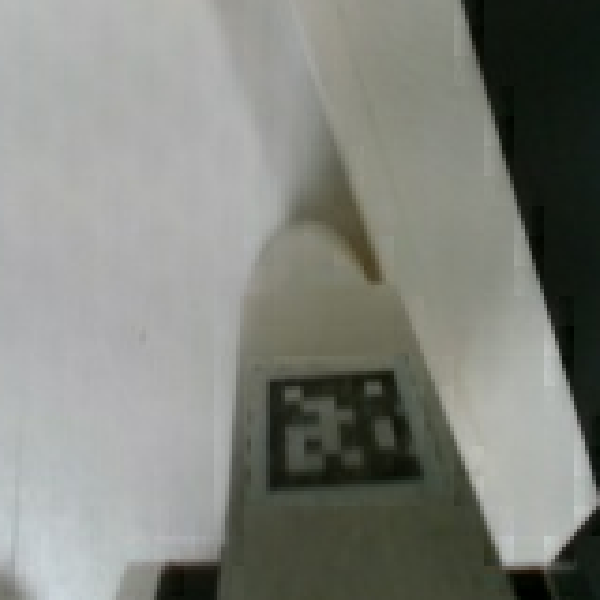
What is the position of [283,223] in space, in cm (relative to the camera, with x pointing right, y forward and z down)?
(-0.4, 14.0, -1.0)

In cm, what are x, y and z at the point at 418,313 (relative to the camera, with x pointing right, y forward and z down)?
(2.4, 11.9, 0.1)

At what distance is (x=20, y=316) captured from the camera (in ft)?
0.455

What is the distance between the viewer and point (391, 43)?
0.110 m

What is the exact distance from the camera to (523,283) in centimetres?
12.0

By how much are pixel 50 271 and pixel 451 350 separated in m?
0.090

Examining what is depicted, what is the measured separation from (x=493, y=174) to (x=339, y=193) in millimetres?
37

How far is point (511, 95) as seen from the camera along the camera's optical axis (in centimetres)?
14.2

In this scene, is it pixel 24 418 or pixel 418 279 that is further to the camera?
pixel 24 418

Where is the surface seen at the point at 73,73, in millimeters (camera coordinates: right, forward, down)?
(-50, 131, -28)

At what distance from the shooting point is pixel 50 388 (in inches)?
5.57

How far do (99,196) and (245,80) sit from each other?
0.120ft

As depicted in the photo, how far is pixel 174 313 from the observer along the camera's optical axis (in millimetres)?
141

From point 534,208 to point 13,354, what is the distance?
12.7 centimetres

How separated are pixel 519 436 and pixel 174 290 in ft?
0.261

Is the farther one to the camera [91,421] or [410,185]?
[91,421]

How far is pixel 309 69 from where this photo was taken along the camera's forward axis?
0.135 metres

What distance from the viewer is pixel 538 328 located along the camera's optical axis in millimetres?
121

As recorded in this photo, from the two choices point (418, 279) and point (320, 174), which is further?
point (320, 174)

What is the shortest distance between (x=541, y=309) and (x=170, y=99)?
8.4 cm

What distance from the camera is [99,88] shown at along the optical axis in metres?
0.132
